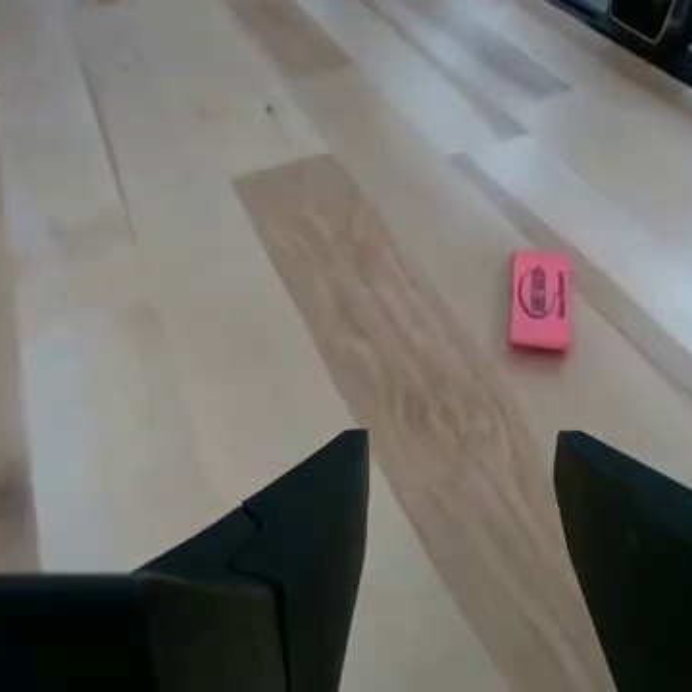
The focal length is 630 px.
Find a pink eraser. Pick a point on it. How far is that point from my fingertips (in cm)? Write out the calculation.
Where the fingertips would meet: pixel (467, 461), depth ≈ 11.0 cm
Pink eraser: pixel (541, 318), depth ≈ 19.6 cm
Ahead = object depth - fingertip depth = 19.6 - 11.0 = 8.6 cm
Right of the fingertips ≈ 3.1 cm
Down from the fingertips ≈ -3.0 cm
Total distance = √(ahead² + right² + down²) = √(8.6² + 3.1² + (-3.0)²) = 9.6 cm
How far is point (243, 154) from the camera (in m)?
0.273
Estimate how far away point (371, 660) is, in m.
0.138
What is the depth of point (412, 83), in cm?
31.8
